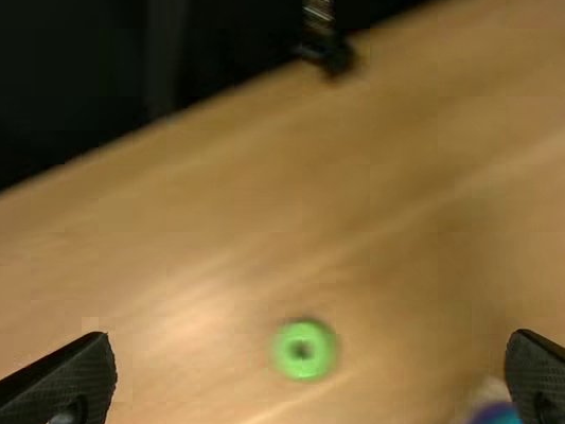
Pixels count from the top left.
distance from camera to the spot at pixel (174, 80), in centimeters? 55.2 cm.
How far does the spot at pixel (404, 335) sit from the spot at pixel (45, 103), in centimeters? 48.4 cm.
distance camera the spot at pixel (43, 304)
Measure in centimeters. 45.3 cm.
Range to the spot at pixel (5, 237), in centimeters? 49.0 cm.
